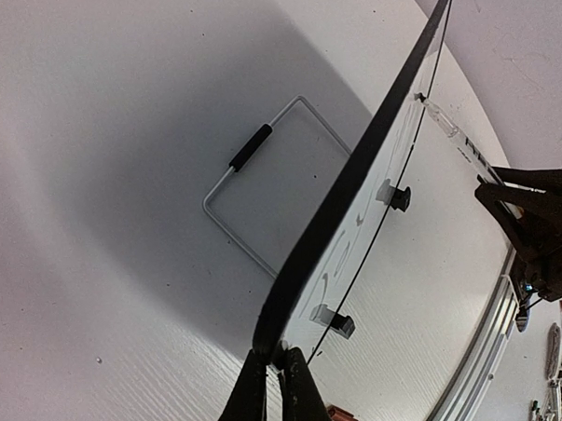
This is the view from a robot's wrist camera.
Tool frame: the marker at pixel (465, 146)'s up/down offset from the tool axis? In cm, please. 4.0 up
The marker at pixel (465, 146) is how far from the camera? In cm, please. 17.6
Side of the marker at pixel (465, 146) with respect to the end effector: left or right? right
